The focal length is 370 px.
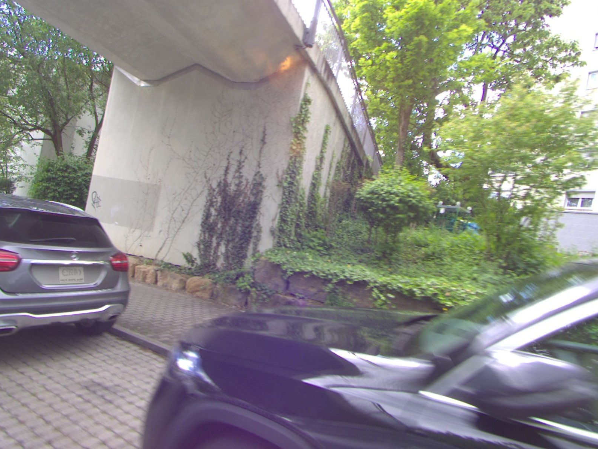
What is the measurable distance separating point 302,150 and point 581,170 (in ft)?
16.3

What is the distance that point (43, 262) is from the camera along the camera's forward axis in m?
3.22

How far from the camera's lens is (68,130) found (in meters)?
17.7

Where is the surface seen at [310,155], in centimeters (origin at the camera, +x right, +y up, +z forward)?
(25, 157, 879)

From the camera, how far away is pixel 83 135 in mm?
14463

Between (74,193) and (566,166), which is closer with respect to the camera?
(566,166)

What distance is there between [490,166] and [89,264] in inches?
254

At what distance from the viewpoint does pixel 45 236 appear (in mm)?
3625

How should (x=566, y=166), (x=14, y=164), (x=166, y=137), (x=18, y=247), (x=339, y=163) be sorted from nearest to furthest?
(x=18, y=247) < (x=566, y=166) < (x=166, y=137) < (x=339, y=163) < (x=14, y=164)

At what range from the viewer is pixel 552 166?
18.6 ft

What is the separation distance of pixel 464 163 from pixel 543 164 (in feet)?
3.77

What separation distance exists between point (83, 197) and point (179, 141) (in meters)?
4.61

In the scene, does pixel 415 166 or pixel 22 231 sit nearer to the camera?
pixel 22 231

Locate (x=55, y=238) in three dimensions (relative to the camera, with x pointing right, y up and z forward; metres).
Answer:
(-2.63, -0.15, 3.88)

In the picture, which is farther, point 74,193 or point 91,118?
point 91,118

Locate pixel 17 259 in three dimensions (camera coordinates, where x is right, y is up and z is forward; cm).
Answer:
(-245, -30, 310)

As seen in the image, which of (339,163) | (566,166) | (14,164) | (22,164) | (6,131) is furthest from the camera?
(22,164)

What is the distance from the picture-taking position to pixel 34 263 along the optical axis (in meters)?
3.19

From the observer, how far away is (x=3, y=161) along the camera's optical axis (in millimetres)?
14835

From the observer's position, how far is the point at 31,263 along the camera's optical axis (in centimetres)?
316

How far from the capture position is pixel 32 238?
350 cm

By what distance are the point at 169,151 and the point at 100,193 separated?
2.41 meters

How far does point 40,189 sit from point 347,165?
30.3 ft
